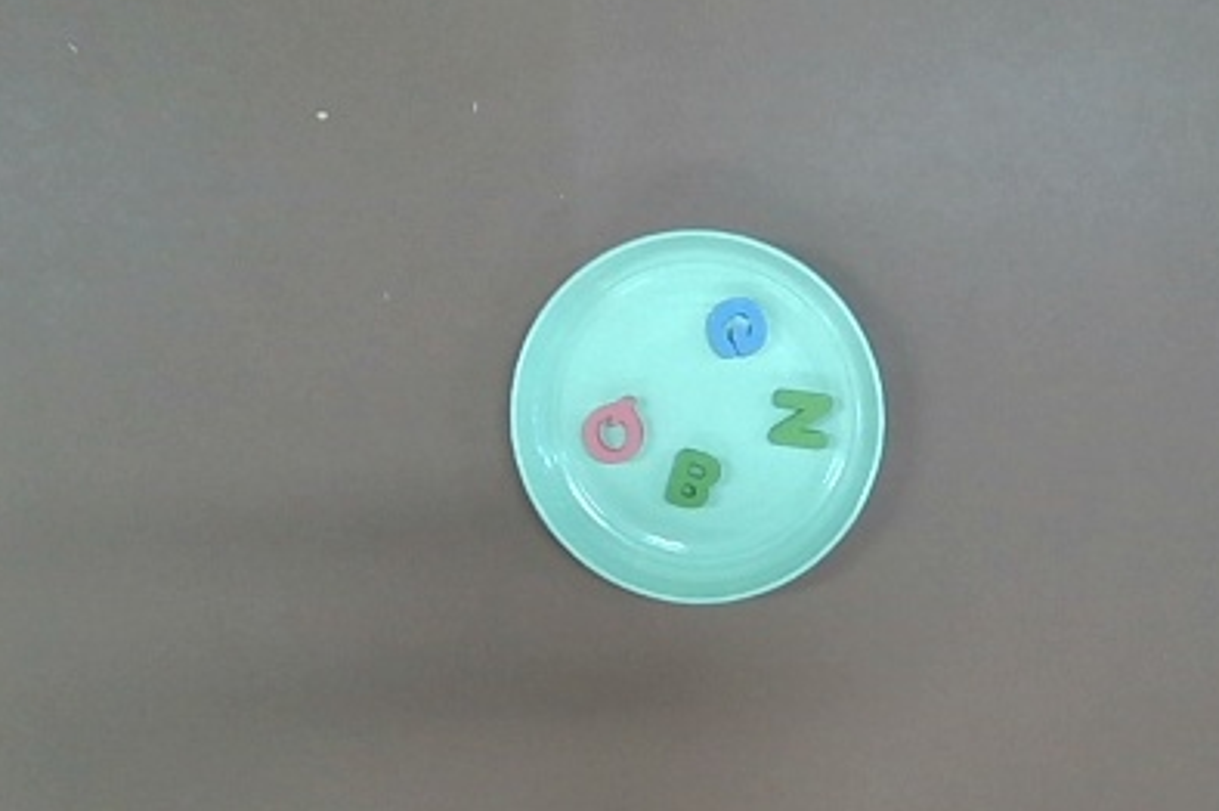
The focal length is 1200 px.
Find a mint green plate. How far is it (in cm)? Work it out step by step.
Location: (697, 419)
Endpoints: (512, 417), (883, 417)
Size in the image = 883 - 512 = 371 px
Real size ≈ 19.8 cm
Depth = focal length × real size / size in the image = 1200 × 19.8 / 371 = 64.0 cm
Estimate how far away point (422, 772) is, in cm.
70.9
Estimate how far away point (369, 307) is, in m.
0.651
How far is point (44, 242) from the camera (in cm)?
64.8
